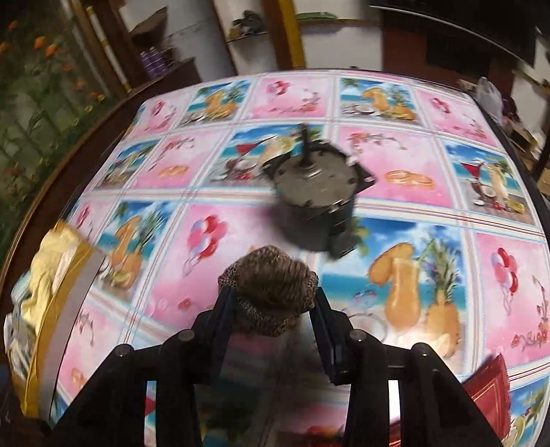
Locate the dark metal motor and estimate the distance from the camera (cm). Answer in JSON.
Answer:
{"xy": [317, 203], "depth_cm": 13.0}

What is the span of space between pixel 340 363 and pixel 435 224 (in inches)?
6.42

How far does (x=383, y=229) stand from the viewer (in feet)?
0.568

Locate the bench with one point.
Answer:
(50, 180)

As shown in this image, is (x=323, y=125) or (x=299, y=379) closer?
(x=299, y=379)

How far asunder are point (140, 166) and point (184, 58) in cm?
151.0

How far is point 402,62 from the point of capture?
0.949 metres

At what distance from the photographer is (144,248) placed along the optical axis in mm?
213

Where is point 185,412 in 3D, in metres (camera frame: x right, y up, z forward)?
(-0.024, -0.050, 0.040)

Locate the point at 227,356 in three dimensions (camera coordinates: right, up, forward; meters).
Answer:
(-0.034, -0.095, 0.138)

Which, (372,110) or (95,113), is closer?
(372,110)

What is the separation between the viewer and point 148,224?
233mm

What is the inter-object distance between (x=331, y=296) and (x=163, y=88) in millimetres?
1502

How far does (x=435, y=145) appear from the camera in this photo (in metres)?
0.222

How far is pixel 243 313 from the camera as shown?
0.109m

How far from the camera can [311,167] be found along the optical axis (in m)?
0.146

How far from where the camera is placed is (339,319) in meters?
0.089

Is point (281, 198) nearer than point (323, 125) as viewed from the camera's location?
Yes
